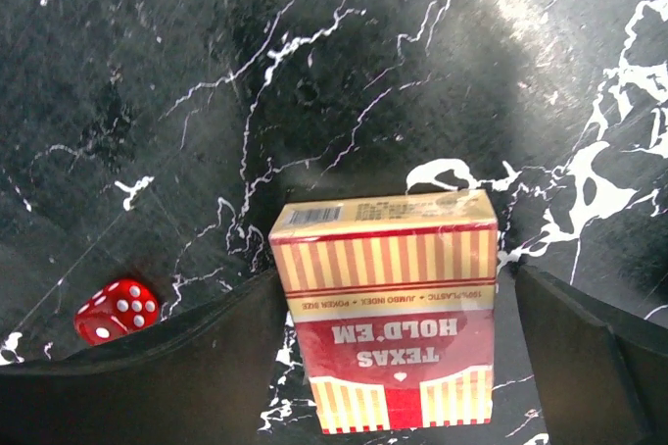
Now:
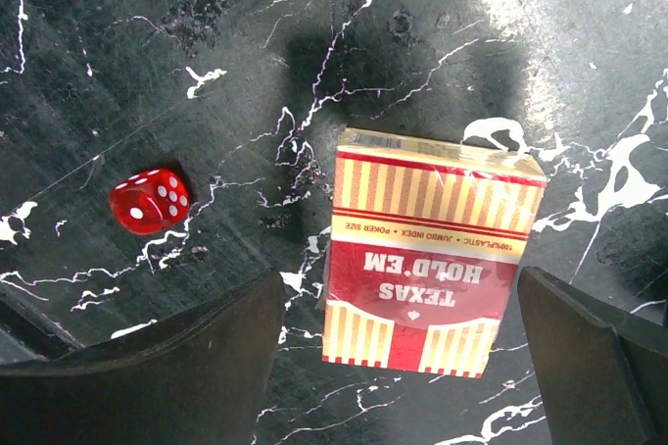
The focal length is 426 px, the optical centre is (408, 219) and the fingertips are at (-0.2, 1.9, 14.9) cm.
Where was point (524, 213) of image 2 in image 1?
[482, 258]
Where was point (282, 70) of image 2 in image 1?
[206, 163]
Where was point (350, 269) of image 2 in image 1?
[321, 345]
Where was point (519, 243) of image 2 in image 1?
[487, 288]
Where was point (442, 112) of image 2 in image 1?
[377, 167]
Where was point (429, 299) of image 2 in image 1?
[411, 358]
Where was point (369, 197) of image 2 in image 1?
[317, 275]
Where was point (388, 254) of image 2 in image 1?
[354, 325]
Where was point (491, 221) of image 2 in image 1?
[450, 273]
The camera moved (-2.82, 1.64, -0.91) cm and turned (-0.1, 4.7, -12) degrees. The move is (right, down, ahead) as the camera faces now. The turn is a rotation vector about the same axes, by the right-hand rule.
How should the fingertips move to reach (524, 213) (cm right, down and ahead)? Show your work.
Match in image 1: (482, 258)
Lens distortion: small
Without the rotation = (482, 258) rotated by (0.1, -4.7, 12) degrees = (437, 268)
Shift in x = 437 - 524 = -87 px
Pixels from centre = 437 - 408 = 29 px
Depth = (focal length * move right - pixels from centre * move ahead) / shift = (426 * (-2.82) - 29 * (-0.91)) / (-87) = (-1201.32 - (-26.39)) / (-87) = -1174.93 / (-87) = 13.5 cm
Right of the camera = (x - centre x) * depth / focal length = (524 - 408) * 13.5 / 426 = 3.7 cm
Down from the camera = (y - centre y) * depth / focal length = (213 - 219) * 13.5 / 426 = -0.2 cm
From the fingertips = (right, down, depth) - fingertips = (3.7, -0.2, 13.5) - (-0.2, 1.9, 14.9) = (3.9, -2.1, -1.4) cm
Between the fingers? no
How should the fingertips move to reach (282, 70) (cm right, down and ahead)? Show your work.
Match in image 1: (206, 163)
Lens distortion: small
Without the rotation = (206, 163) rotated by (0.1, -4.7, 12) degrees = (179, 114)
Shift in x = 179 - 282 = -103 px
Pixels from centre = 179 - 408 = -229 px
Depth = (focal length * move right - pixels from centre * move ahead) / shift = (426 * (-2.82) - (-229) * (-0.91)) / (-103) = (-1201.32 - 208.39) / (-103) = -1409.71 / (-103) = 13.7 cm
Right of the camera = (x - centre x) * depth / focal length = (282 - 408) * 13.7 / 426 = -4.1 cm
Down from the camera = (y - centre y) * depth / focal length = (70 - 219) * 13.7 / 426 = -4.8 cm
From the fingertips = (right, down, depth) - fingertips = (-4.1, -4.8, 13.7) - (-0.2, 1.9, 14.9) = (-3.9, -6.7, -1.2) cm
Between the fingers? no
